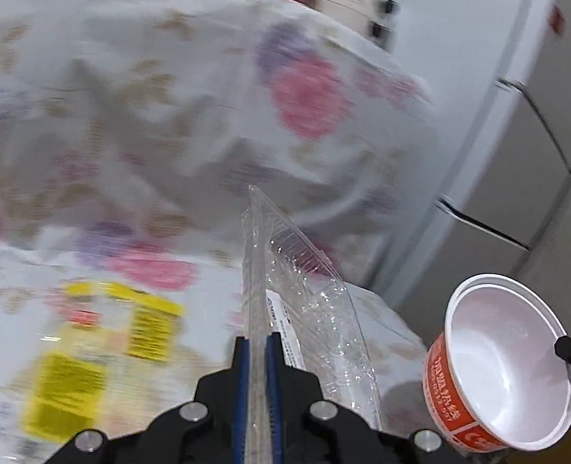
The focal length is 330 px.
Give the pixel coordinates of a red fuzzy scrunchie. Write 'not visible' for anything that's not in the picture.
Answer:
not visible
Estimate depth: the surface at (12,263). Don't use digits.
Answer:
twenty-six centimetres
